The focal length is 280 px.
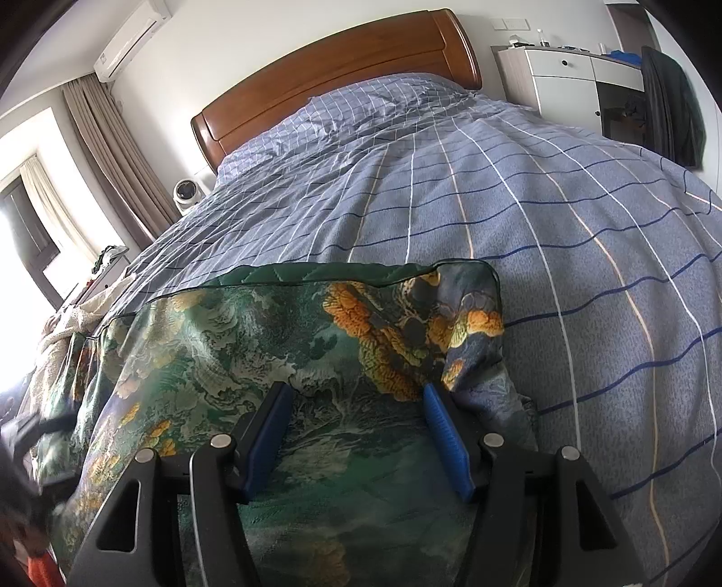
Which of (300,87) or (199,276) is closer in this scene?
(199,276)

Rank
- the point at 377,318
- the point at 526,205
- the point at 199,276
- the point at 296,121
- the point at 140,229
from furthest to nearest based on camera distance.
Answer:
the point at 140,229 > the point at 296,121 > the point at 199,276 > the point at 526,205 > the point at 377,318

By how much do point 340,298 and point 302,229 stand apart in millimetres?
207

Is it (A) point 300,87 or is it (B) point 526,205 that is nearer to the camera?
(B) point 526,205

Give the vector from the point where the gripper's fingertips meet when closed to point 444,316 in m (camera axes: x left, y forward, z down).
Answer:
(-0.041, 0.001, -0.034)

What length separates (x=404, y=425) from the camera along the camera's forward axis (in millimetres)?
109

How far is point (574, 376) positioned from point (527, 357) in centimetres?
2.8

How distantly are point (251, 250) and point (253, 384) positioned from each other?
27.3 cm

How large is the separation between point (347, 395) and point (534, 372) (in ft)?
0.302

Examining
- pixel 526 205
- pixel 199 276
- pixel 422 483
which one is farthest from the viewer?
pixel 199 276

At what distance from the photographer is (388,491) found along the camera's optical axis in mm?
86

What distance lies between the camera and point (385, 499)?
0.272 ft

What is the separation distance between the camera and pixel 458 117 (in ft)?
1.922

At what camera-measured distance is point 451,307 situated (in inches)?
5.04

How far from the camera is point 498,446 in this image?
0.222ft

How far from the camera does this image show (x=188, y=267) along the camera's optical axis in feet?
1.409

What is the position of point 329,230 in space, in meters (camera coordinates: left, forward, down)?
(0.030, 0.284, -0.086)

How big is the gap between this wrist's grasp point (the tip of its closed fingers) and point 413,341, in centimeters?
3.4

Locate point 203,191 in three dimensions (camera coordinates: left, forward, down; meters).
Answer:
(1.195, 1.750, -0.925)

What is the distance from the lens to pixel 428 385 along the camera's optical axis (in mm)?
107

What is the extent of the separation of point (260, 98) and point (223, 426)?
5.887 ft

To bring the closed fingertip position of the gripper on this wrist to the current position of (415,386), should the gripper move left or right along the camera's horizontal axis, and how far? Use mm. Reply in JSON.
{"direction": "right", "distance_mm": 25}

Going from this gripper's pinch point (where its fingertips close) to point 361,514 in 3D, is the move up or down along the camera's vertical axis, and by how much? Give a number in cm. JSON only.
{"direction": "down", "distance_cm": 3.6}

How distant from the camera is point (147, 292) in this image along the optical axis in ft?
1.388

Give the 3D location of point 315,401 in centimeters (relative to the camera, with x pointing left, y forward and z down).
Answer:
(1.9, 12.0, 4.1)

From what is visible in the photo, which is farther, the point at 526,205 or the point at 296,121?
the point at 296,121

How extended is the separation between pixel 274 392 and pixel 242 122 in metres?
1.834
